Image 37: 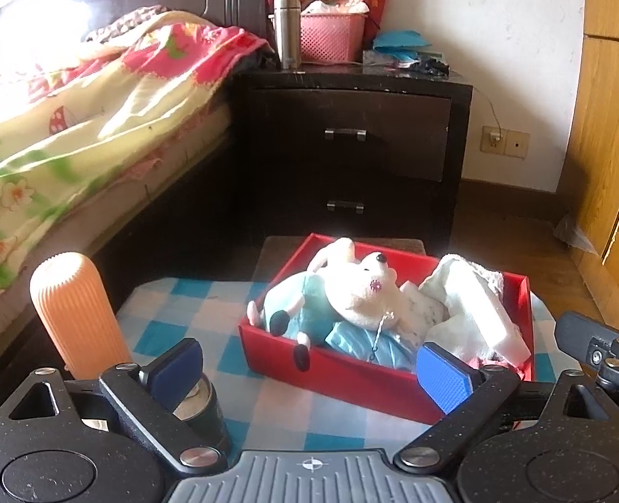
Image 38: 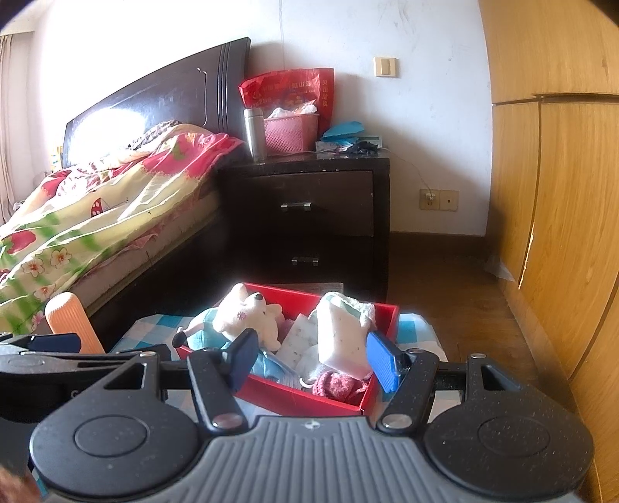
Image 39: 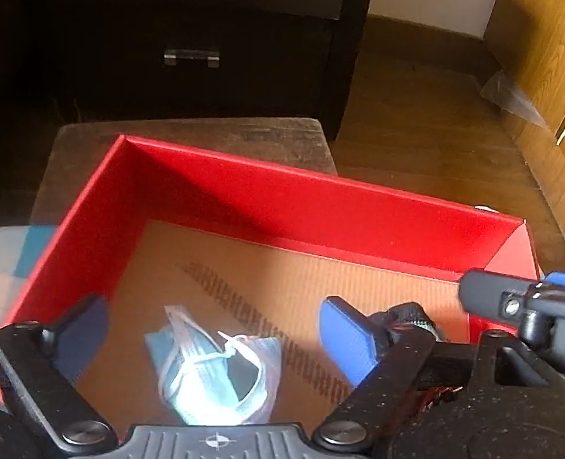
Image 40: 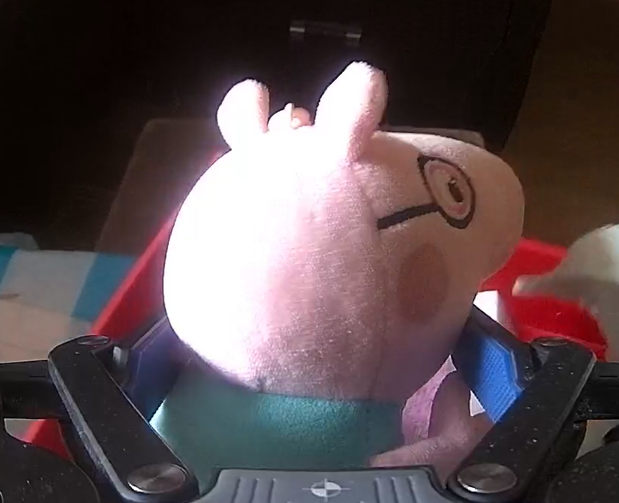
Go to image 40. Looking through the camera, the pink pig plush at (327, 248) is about 0.100 m away.
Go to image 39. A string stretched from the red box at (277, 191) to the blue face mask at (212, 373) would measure 0.125 m.
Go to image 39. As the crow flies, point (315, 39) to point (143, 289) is 0.512 m.
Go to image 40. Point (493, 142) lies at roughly 0.757 m from the camera.
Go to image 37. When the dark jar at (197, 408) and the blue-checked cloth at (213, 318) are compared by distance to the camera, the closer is the dark jar.
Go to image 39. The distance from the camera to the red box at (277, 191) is 0.284 m.
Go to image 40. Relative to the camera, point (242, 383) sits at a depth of 0.105 m.
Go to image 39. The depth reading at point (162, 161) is 0.282 m.
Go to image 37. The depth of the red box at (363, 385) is 0.329 m.
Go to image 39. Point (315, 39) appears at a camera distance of 0.638 m.
